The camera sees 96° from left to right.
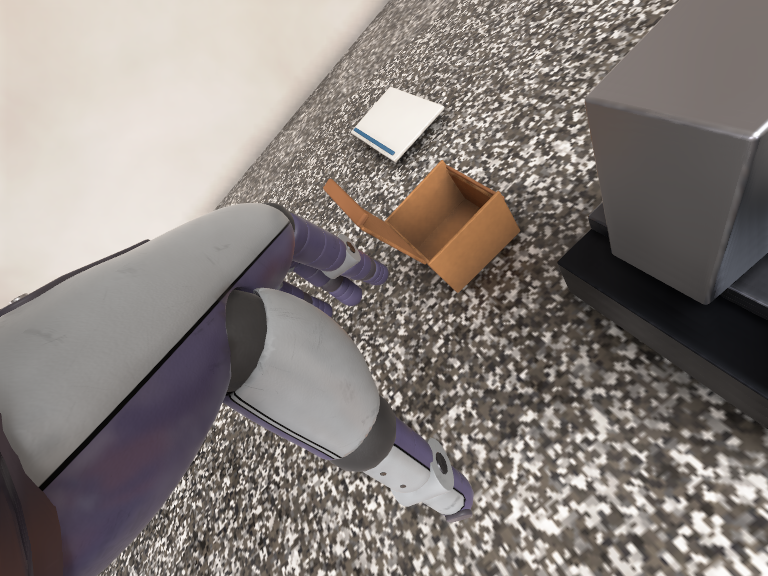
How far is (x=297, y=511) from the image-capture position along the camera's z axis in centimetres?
32.7

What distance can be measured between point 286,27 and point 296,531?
793 mm

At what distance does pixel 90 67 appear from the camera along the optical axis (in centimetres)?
56.2

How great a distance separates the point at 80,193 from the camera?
649 millimetres

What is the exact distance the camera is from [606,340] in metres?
0.24

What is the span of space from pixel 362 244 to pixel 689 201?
13.53 inches

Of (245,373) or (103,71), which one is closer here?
(245,373)

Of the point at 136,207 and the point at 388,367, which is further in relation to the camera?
the point at 136,207

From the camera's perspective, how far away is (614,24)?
35.1 cm

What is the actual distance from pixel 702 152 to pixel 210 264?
0.443 feet

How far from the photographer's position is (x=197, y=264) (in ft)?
0.25

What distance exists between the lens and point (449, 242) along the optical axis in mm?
279

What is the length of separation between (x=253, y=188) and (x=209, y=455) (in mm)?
492

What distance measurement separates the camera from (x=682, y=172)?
10.9 cm

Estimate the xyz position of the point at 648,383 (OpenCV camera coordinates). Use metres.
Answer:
(0.167, 0.060, 0.219)

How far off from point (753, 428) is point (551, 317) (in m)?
0.12

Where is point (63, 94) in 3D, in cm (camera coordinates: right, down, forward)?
(-52.3, -31.6, 56.5)

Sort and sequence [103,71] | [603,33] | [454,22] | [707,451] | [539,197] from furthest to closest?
[103,71] > [454,22] > [603,33] > [539,197] > [707,451]

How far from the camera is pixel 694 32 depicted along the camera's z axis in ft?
0.34

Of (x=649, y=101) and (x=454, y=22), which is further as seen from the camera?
(x=454, y=22)

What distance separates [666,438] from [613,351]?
0.06 meters

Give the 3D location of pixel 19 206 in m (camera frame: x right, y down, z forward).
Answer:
(-0.652, -0.146, 0.619)

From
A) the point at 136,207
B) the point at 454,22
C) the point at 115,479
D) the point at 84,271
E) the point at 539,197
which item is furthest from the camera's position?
the point at 136,207
